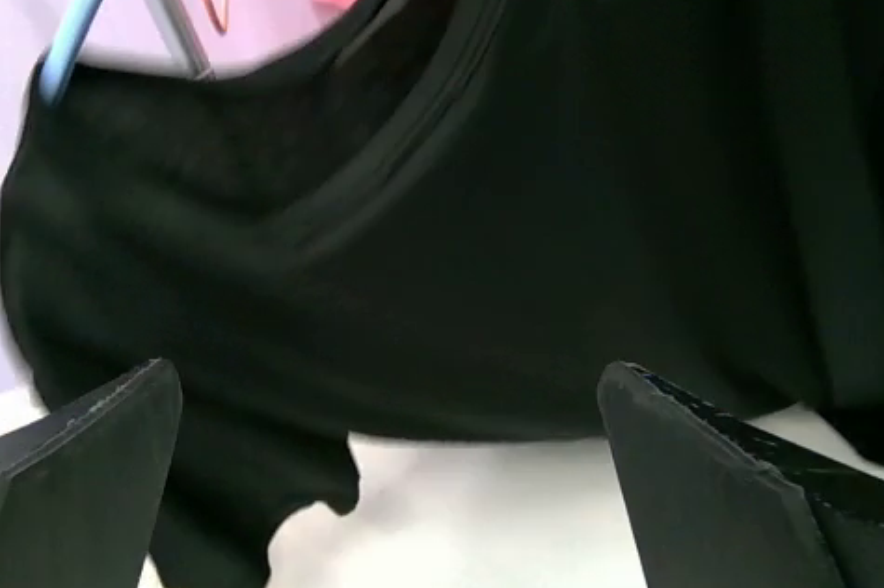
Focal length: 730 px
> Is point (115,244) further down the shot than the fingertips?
no
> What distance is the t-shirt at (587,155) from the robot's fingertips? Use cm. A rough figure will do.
13 cm
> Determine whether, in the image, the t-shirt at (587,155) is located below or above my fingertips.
above
